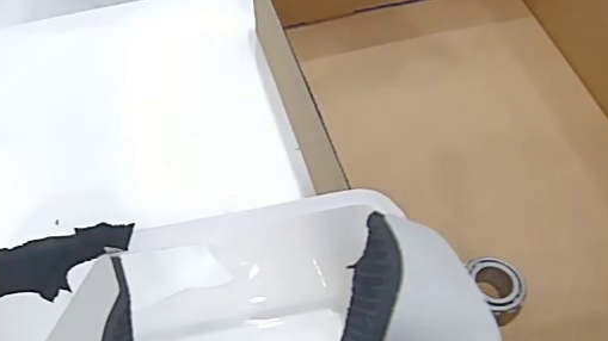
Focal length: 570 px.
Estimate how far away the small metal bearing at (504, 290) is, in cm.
30.8
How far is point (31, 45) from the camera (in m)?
0.443
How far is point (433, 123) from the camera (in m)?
0.369
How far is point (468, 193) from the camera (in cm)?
34.2
